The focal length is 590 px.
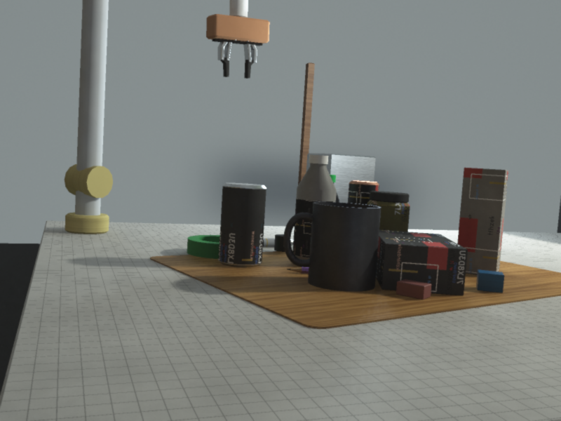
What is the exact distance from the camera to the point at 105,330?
1.743 feet

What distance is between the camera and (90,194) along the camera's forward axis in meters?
1.13

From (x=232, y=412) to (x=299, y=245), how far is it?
1.805ft

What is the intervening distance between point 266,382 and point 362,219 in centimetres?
35.7

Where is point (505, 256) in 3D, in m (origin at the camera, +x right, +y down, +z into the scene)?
(0.455, 0.093, 1.198)

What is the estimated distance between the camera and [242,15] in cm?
146.4

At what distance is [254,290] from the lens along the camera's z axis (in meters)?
0.72

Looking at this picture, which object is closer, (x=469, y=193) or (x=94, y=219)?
(x=469, y=193)

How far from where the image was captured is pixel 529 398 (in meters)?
0.43

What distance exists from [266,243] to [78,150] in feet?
1.33

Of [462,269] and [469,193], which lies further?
[469,193]

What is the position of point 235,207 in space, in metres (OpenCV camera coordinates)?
(-0.066, -0.005, 0.866)

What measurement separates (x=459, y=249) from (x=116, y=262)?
1.580ft

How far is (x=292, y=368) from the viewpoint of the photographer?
466 mm

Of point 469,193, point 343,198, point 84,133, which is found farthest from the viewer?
point 343,198

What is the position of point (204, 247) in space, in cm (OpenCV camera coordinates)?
(-12.1, 5.8, 93.9)

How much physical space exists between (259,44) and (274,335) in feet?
3.63

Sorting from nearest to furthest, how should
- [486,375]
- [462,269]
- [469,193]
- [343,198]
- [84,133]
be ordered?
[486,375]
[462,269]
[469,193]
[84,133]
[343,198]

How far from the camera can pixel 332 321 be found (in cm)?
60.3

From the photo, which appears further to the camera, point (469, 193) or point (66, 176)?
point (66, 176)

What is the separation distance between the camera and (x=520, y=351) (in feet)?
1.80

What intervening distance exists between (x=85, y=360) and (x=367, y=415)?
0.22 meters

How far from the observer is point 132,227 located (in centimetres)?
128.0
